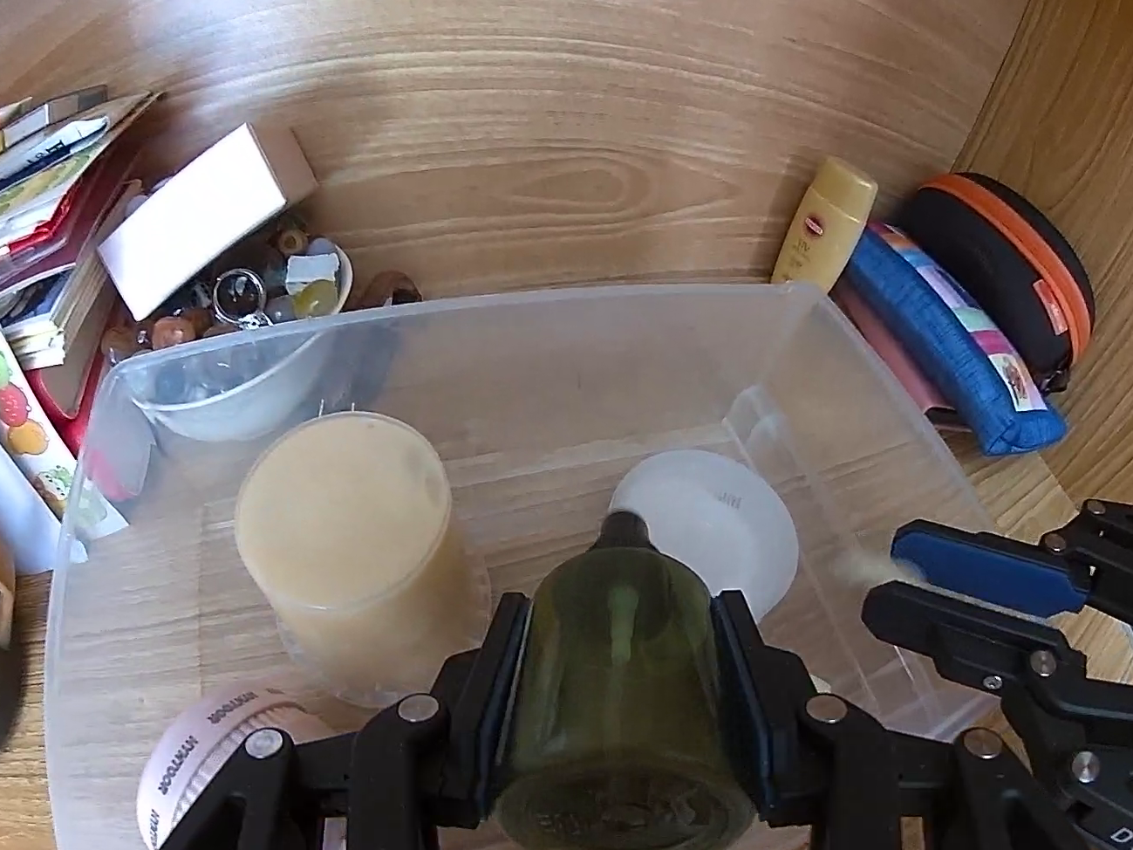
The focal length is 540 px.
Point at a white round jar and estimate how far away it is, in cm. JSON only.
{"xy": [713, 513], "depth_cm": 17.2}
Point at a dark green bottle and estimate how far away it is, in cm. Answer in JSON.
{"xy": [620, 709], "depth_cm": 7.6}
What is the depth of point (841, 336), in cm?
18.3
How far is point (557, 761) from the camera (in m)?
0.069
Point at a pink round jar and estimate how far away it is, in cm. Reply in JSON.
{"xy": [207, 736], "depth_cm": 7.4}
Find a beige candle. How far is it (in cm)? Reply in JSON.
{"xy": [346, 518], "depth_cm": 10.6}
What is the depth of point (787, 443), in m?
0.224
